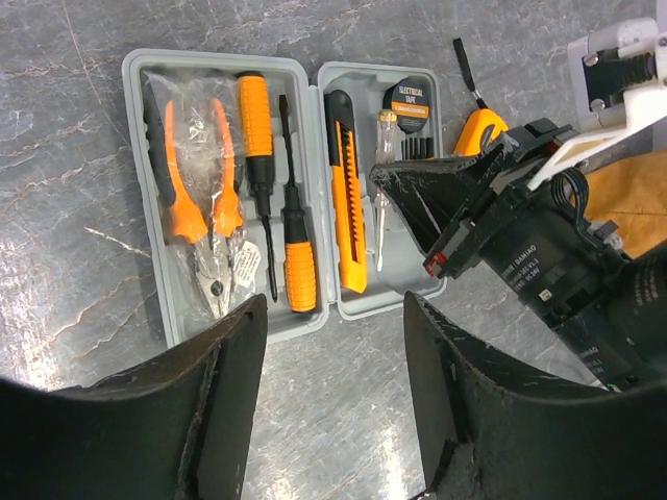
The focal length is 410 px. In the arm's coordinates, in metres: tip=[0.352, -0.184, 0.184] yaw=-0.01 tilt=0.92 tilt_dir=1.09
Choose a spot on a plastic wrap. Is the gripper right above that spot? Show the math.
Plastic wrap: pixel (212, 252)
Where the gripper would land: (224, 265)
Gap right in the picture ≈ -0.008 m
Gap up in the picture ≈ 0.009 m
Picture right, in the arm's axes = (cos(yaw), sin(yaw)) = (cos(-0.01), sin(-0.01)) = (1.000, -0.010)
Picture up, in the arm's axes = (-sin(yaw), cos(yaw)) = (0.010, 1.000)
Move = gap right * picture right + gap up * picture up = -0.008 * (1.000, -0.010) + 0.009 * (0.010, 1.000) = (-0.008, 0.009) m
Target = tip + move = (0.352, -0.184) + (-0.008, 0.009) = (0.344, -0.175) m
Distance to move = sqrt((-0.008)^2 + 0.009^2) = 0.012 m
Lined up (within 0.02 m)? 0.012 < 0.02, so yes
